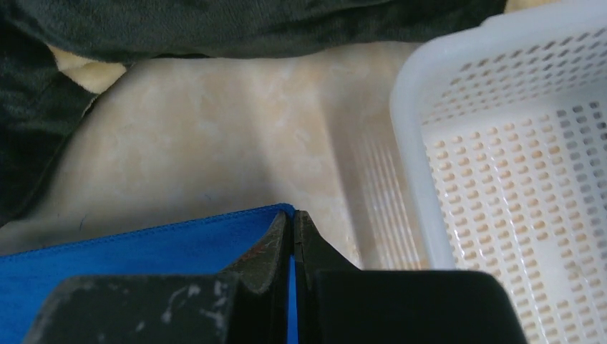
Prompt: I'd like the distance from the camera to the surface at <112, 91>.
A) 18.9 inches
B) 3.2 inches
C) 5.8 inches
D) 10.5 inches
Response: D

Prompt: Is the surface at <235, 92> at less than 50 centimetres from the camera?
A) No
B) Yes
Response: B

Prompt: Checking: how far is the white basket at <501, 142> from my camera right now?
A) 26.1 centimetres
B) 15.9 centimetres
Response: A

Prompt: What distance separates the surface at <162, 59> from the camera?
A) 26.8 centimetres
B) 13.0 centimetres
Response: A

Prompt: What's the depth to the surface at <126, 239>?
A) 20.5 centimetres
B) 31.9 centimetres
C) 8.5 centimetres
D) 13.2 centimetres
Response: A

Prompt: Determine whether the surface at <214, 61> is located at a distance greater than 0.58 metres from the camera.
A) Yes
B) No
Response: B

